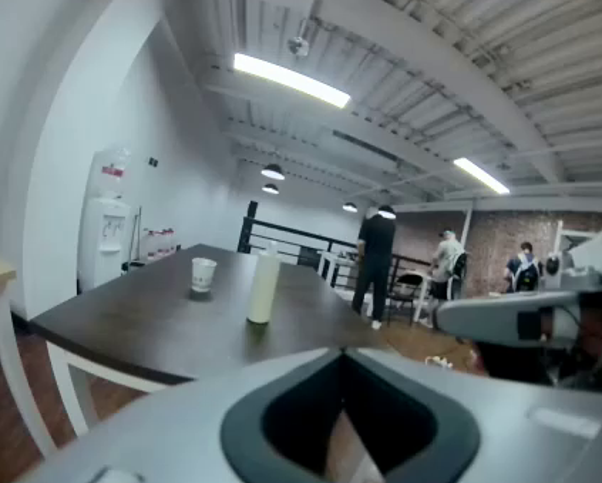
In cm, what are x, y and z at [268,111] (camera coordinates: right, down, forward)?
(-61.4, -221.6, 339.2)

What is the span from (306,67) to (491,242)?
3.90 meters

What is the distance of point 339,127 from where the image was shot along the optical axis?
279.0cm

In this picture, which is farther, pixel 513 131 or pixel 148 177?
pixel 148 177

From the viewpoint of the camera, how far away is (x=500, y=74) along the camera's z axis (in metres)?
1.10

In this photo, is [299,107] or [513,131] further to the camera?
[299,107]

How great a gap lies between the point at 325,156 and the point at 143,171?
10.921 ft

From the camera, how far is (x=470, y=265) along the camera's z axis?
10.304 ft

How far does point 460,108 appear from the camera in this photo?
5.855 feet

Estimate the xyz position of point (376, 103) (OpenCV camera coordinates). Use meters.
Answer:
(0.917, -1.798, 2.363)

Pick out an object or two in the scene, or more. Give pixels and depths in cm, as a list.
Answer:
- bottle [262,285]: 51.4 cm

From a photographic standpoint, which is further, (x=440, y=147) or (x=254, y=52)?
(x=440, y=147)

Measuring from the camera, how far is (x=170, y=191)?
2.89 metres

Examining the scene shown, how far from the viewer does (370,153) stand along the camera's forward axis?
3.32m

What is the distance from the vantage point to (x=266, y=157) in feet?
16.97

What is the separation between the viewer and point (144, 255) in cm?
242.2

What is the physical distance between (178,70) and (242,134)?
214.5 centimetres

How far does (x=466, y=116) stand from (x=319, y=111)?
1.91 m
